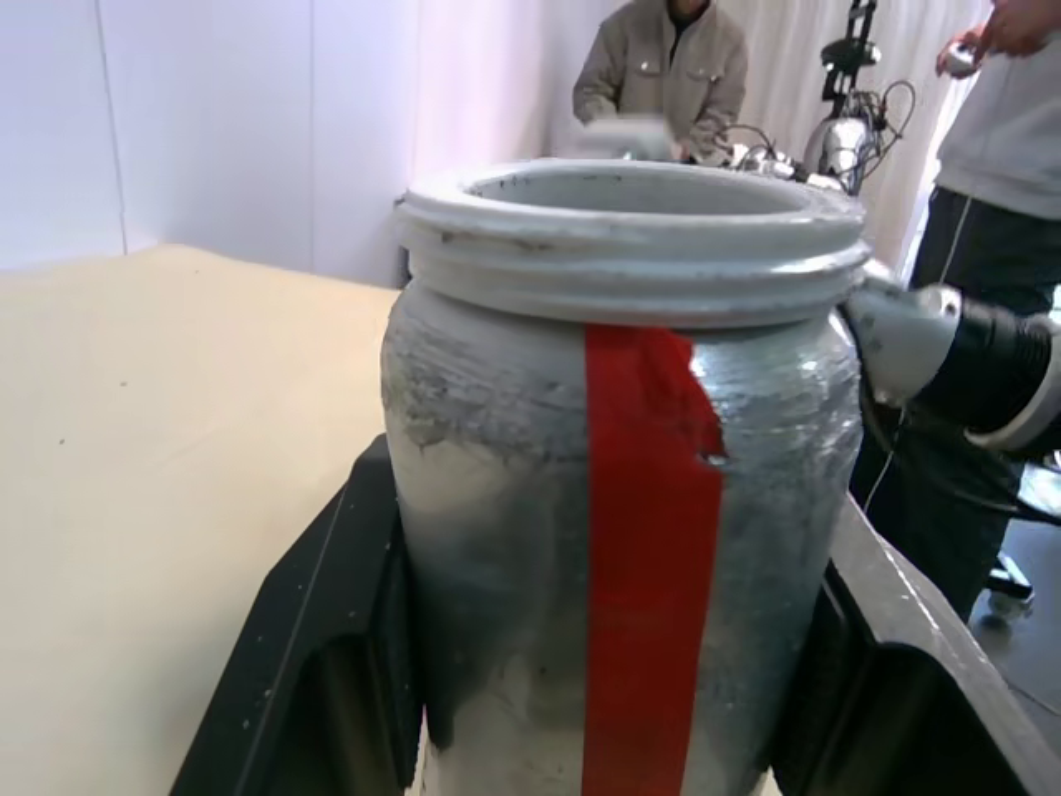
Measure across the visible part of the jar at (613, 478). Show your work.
Real size: about 4.3 cm
Opposite edges: (397, 478), (847, 478)
Apparent size = 847 - 397 = 450 px
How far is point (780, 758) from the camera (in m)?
0.07
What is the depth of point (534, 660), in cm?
6.1
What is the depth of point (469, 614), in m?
0.06
